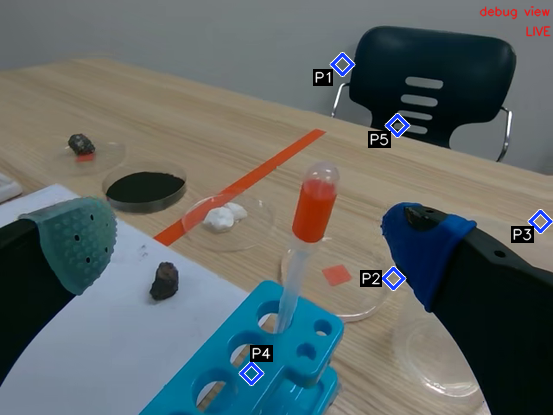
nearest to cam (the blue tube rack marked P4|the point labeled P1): the blue tube rack marked P4
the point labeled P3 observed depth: 37.8 cm
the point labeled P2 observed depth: 29.7 cm
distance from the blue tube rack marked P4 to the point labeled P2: 18.7 cm
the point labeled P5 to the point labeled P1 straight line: 28.3 cm
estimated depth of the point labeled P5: 118.7 cm
